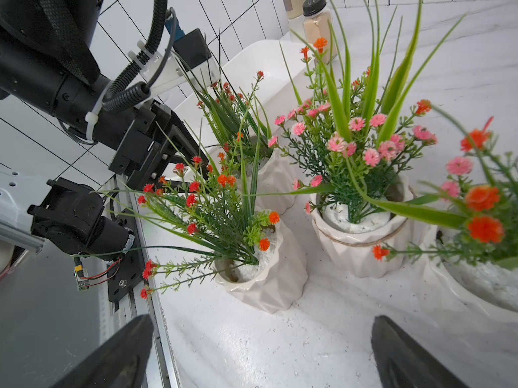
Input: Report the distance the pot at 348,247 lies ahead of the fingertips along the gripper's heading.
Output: 9.3cm
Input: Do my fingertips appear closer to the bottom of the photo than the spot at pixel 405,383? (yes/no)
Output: no
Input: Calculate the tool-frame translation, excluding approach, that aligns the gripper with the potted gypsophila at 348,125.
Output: 5.8cm to the right, 6.2cm up
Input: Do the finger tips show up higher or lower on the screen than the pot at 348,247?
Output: lower
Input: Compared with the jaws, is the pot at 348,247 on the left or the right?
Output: right
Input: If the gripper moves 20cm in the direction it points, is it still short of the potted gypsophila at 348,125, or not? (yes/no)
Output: no
